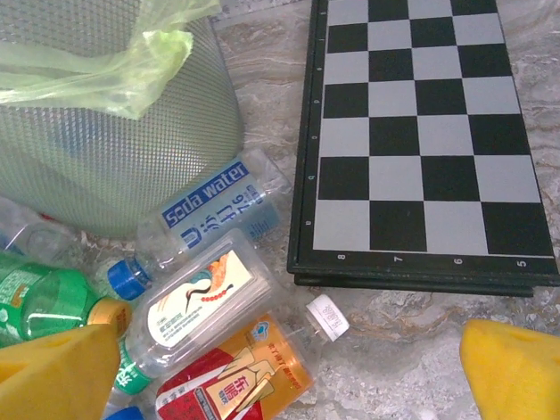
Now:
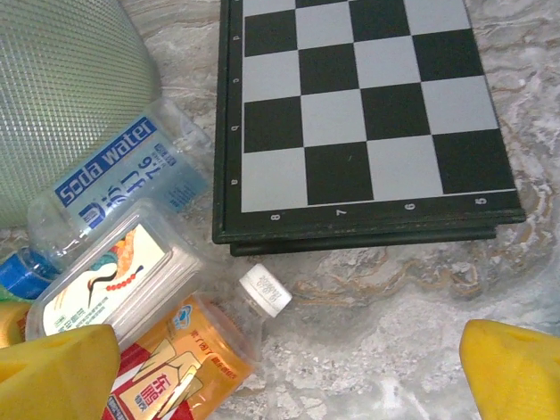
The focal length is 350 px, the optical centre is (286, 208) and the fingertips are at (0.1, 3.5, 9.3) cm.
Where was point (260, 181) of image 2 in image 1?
[330, 224]
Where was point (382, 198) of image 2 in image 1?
[434, 251]
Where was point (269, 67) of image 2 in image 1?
[344, 129]
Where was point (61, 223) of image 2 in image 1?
[165, 241]
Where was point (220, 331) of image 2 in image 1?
[292, 346]
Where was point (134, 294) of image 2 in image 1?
[223, 307]
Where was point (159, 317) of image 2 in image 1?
[236, 329]
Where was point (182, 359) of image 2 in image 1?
[259, 366]
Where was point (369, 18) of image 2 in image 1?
[432, 96]
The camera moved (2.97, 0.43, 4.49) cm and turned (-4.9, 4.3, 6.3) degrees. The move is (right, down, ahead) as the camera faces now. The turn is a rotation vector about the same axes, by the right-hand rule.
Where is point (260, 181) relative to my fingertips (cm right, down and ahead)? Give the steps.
Match in image 1: (330, 224)
Lens distortion: small
Corrected for the turn = (330, 224) rotated by (4.9, -4.3, -6.3) degrees = (303, 191)
Shift in x = 303 - 260 = 43 px
Pixels from centre = 303 - 286 = 17 px
Depth = (focal length * move right - pixels from centre * move ahead) / shift = (350 * 2.97 - 17 * 4.49) / 43 = (1039.5 - 76.33) / 43 = 963.17 / 43 = 22.4 cm
Right of the camera = (x - centre x) * depth / focal length = (260 - 286) * 22.4 / 350 = -1.7 cm
Down from the camera = (y - centre y) * depth / focal length = (181 - 208) * 22.4 / 350 = -1.7 cm
Offset = (right, down, depth) - fingertips = (-1.7, -1.7, 22.4) - (0.1, 3.5, 9.3) = (-1.8, -5.2, 13.1) cm
Between the fingers? no
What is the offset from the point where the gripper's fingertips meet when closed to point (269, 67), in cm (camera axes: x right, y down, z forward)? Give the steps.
Match in image 1: (344, 129)
Lens distortion: small
Corrected for the turn = (344, 129) rotated by (4.9, -4.3, -6.3) degrees = (308, 93)
Shift in x = 308 - 269 = 39 px
Pixels from centre = 308 - 286 = 22 px
Depth = (focal length * move right - pixels from centre * move ahead) / shift = (350 * 2.97 - 22 * 4.49) / 39 = (1039.5 - 98.78) / 39 = 940.72 / 39 = 24.1 cm
Right of the camera = (x - centre x) * depth / focal length = (269 - 286) * 24.1 / 350 = -1.2 cm
Down from the camera = (y - centre y) * depth / focal length = (67 - 208) * 24.1 / 350 = -9.7 cm
Offset = (right, down, depth) - fingertips = (-1.2, -9.7, 24.1) - (0.1, 3.5, 9.3) = (-1.3, -13.2, 14.8) cm
Between the fingers? no
